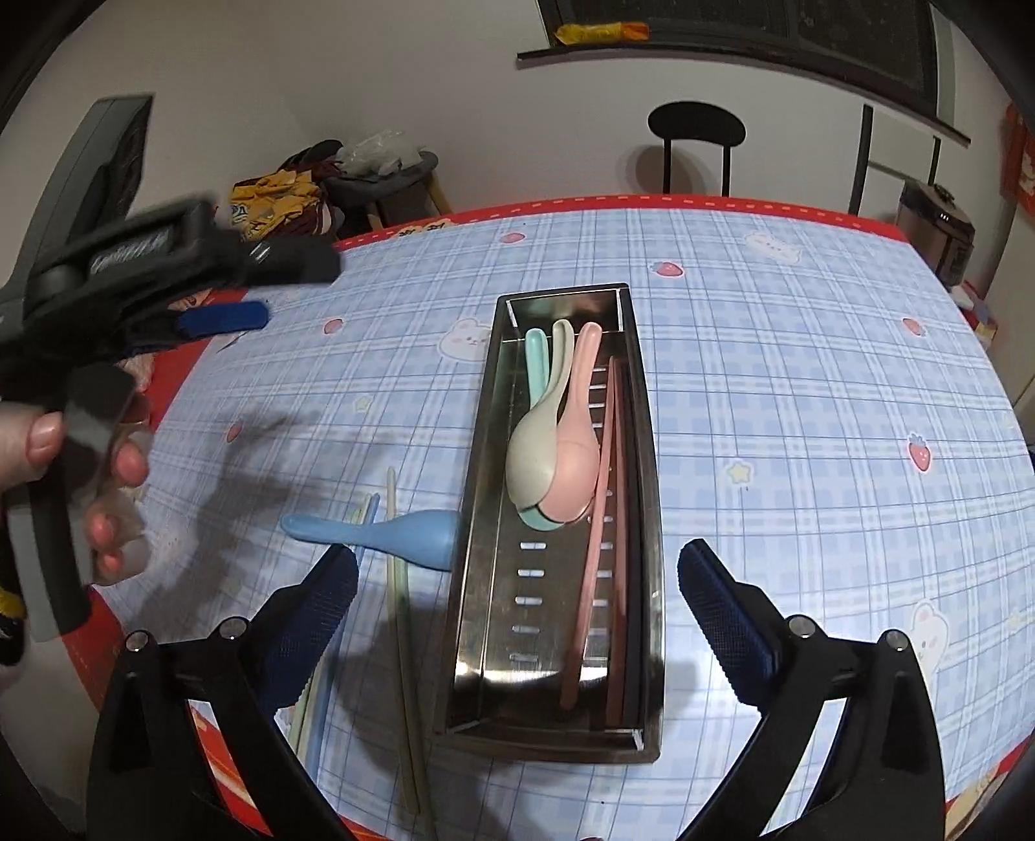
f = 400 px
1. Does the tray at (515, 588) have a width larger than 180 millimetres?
no
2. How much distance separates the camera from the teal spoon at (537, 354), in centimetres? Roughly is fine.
Estimated at 28 centimetres.
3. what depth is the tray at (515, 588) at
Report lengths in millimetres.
The camera is 207 millimetres from the tray at (515, 588).
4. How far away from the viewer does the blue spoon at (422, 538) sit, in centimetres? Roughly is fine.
The blue spoon at (422, 538) sits about 22 centimetres away.
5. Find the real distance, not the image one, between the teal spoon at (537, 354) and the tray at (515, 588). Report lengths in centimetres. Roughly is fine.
About 16 centimetres apart.
